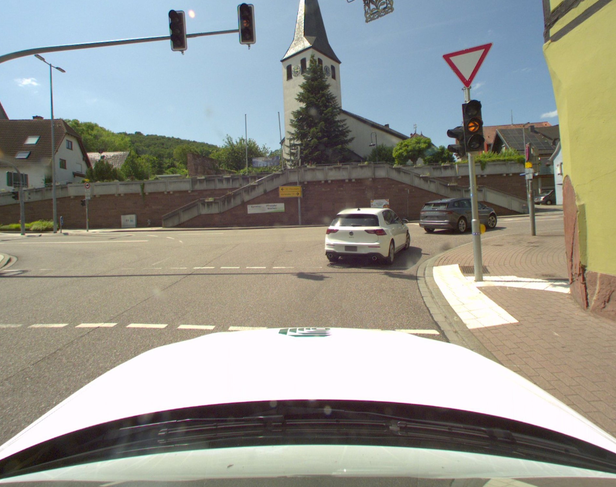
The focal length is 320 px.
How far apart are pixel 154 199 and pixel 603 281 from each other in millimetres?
34670

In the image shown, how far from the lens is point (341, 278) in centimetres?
706

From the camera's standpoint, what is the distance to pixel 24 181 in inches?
883

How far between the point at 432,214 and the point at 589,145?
35.9 ft

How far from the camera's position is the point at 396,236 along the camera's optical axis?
8.83 meters

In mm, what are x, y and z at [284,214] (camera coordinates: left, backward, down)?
(2301, -29496, -2780)

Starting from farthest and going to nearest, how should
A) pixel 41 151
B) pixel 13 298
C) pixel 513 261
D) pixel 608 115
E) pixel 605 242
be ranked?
pixel 41 151 > pixel 513 261 > pixel 13 298 > pixel 605 242 > pixel 608 115

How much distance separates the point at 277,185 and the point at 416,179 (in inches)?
506

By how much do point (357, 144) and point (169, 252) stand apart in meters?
37.6

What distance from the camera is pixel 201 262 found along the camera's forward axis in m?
9.06

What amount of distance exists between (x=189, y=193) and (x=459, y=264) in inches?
1170

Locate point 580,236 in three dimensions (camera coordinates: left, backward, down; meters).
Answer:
(-3.37, -4.01, -0.10)

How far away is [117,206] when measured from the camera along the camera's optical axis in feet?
105

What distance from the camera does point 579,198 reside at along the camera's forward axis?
3973 mm

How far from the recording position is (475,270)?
6.10 m

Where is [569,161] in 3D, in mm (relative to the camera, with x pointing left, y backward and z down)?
(-3341, -4034, -1050)

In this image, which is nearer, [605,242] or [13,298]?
[605,242]

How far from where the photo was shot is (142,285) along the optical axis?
6.51 m

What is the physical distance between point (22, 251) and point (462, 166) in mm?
33797

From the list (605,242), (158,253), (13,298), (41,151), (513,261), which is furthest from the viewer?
(41,151)

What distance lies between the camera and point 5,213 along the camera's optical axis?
3126 centimetres

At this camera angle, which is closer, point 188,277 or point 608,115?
point 608,115

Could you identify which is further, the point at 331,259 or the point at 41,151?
the point at 41,151
